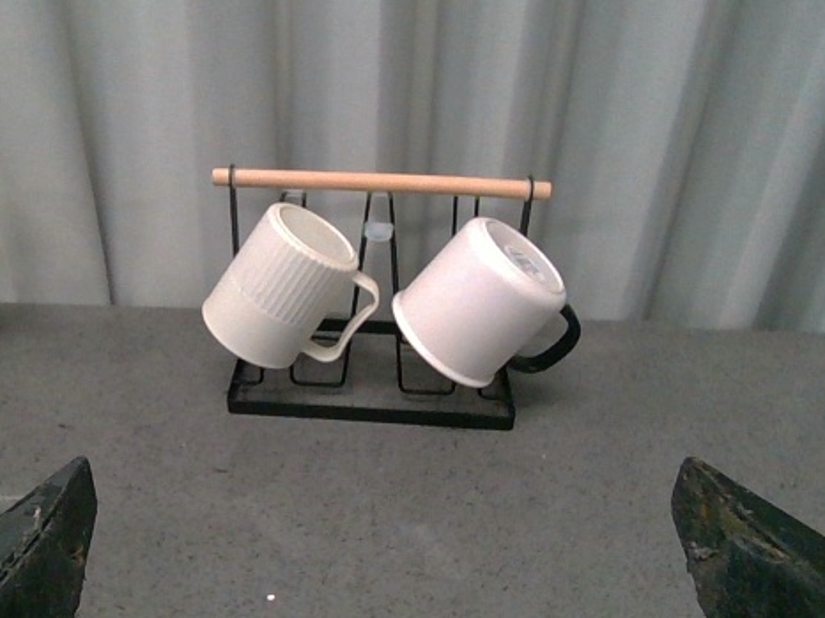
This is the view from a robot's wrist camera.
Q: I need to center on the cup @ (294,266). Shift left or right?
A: Left.
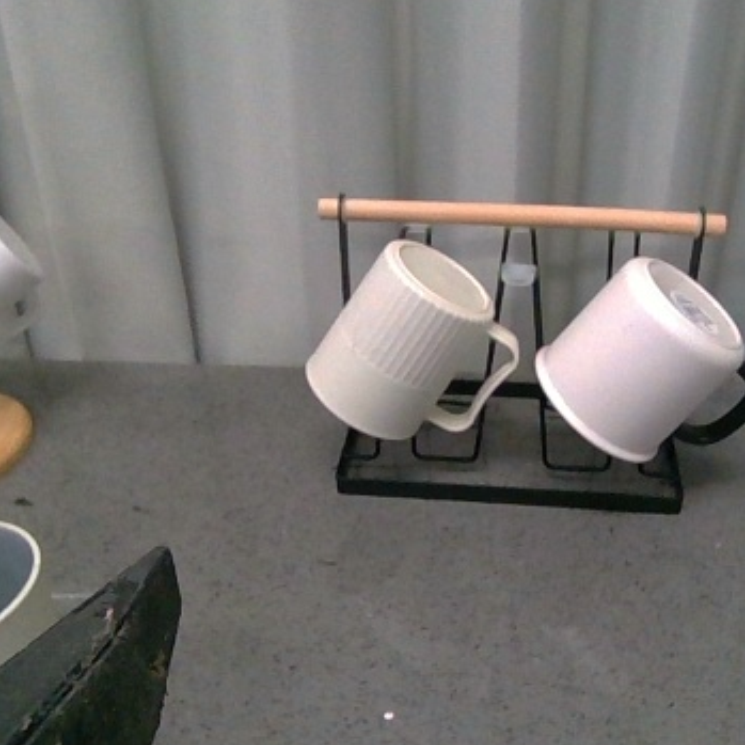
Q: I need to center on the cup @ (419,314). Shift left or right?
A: Left.
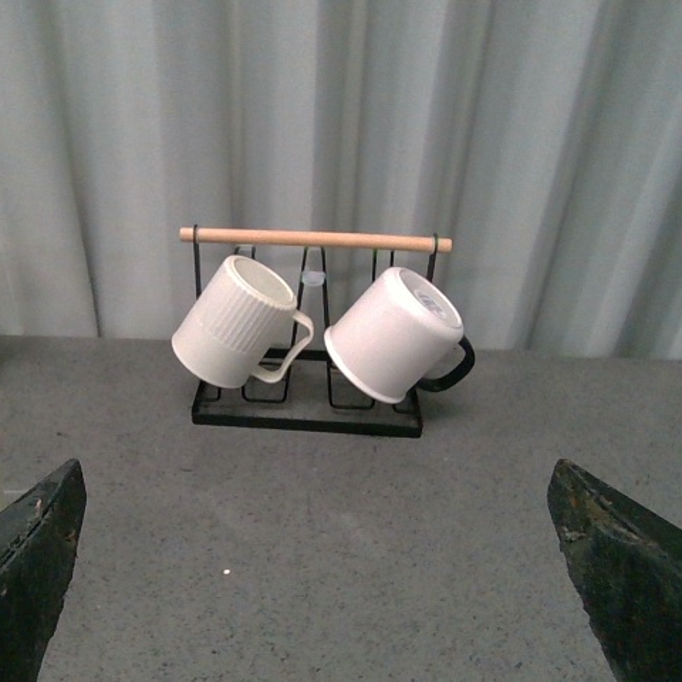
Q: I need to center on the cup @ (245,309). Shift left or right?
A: Left.
